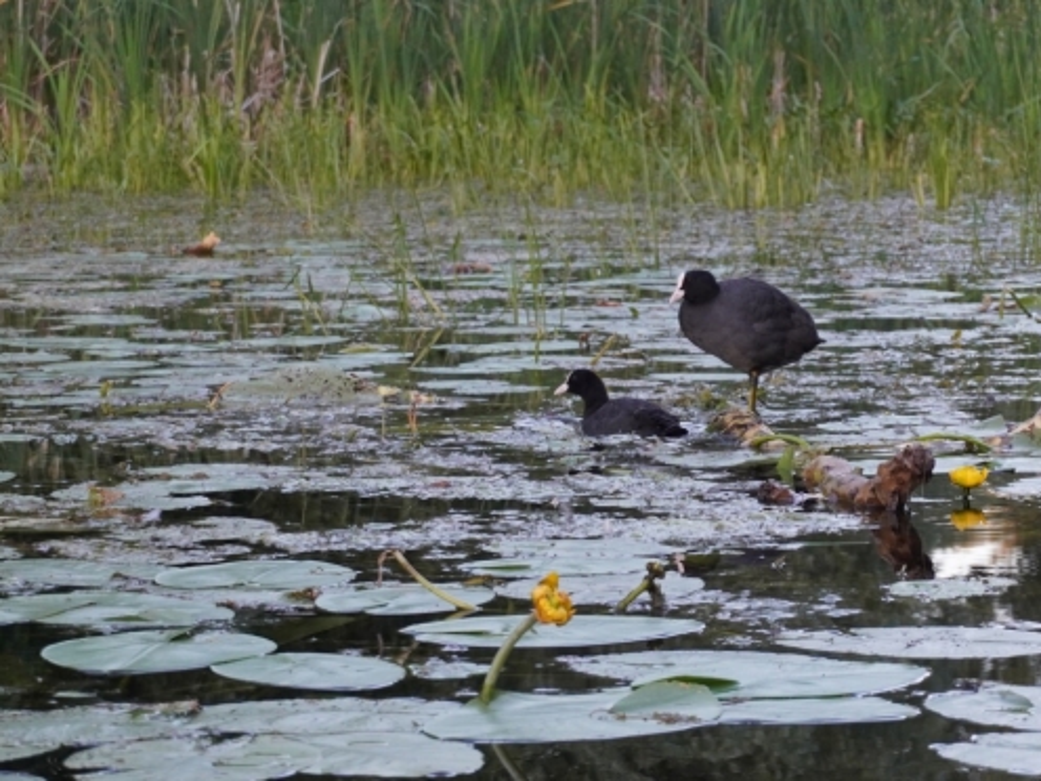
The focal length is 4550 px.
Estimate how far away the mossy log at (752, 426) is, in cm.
899.2
